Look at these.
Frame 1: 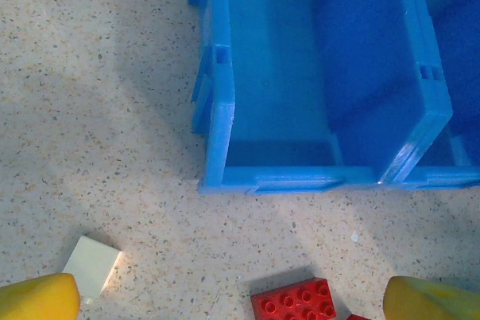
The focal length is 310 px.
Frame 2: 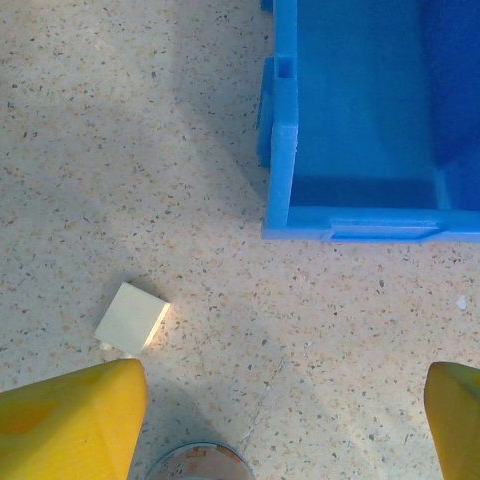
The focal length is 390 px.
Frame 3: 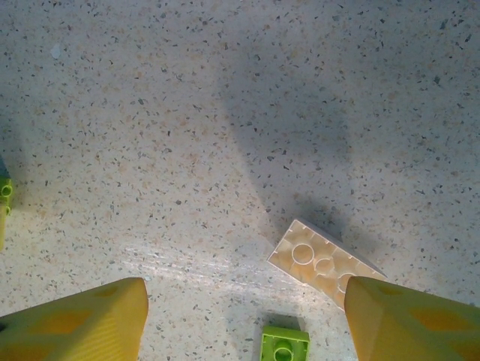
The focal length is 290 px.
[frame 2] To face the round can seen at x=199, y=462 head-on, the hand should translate 4.7 centimetres to the left and 13.6 centimetres down.
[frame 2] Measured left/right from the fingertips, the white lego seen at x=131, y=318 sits 9.7 centimetres to the left.
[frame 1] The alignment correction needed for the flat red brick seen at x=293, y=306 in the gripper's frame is 5.1 centimetres to the right and 13.1 centimetres down.
